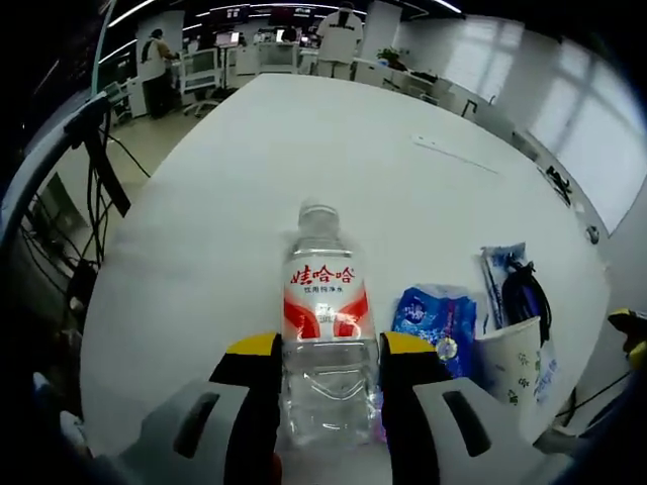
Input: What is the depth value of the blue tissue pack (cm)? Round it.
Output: 15 centimetres.
